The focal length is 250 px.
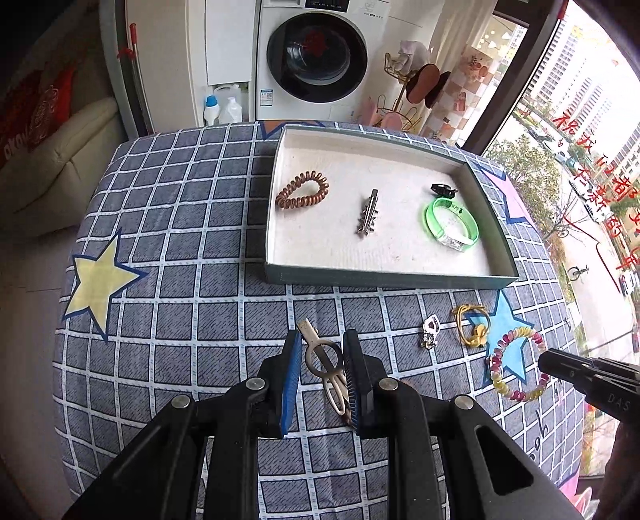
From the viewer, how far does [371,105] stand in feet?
3.56

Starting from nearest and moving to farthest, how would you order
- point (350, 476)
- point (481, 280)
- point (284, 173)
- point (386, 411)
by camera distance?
point (386, 411)
point (350, 476)
point (481, 280)
point (284, 173)

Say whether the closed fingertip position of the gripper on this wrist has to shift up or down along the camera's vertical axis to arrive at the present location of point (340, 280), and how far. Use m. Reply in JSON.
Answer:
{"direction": "up", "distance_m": 0.029}

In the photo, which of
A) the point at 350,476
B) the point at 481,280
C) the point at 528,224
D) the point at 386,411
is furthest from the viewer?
the point at 528,224

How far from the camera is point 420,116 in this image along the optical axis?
3.785 feet

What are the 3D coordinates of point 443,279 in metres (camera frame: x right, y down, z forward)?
(0.117, 0.006, 0.220)

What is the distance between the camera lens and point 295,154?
0.30 meters

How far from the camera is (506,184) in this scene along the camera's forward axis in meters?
0.39

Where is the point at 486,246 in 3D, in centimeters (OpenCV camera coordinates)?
(22.5, -3.7, 28.4)

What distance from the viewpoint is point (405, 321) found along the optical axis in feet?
0.73

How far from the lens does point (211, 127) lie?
0.31 metres

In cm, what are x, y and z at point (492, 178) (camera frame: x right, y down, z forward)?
(34.4, -19.3, 38.6)

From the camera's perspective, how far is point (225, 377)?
17.7cm

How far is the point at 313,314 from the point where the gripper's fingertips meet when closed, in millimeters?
83

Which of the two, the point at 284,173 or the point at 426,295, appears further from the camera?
the point at 284,173

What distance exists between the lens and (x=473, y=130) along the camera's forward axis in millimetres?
921

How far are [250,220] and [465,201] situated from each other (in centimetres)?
30.8

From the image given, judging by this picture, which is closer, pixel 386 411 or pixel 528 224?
pixel 386 411

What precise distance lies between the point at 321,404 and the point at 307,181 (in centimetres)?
23.9

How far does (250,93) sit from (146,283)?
4.296 ft

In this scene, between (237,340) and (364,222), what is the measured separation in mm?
172

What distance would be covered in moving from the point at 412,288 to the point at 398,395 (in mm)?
185

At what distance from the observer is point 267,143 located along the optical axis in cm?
31.0

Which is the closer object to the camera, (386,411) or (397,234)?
(386,411)

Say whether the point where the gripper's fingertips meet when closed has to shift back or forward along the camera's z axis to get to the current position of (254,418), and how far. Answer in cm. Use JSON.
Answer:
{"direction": "back", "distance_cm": 6.8}

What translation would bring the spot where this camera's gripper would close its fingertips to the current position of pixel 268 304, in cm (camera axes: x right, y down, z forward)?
(-4.7, -0.8, 8.1)

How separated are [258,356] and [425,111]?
4.864 feet
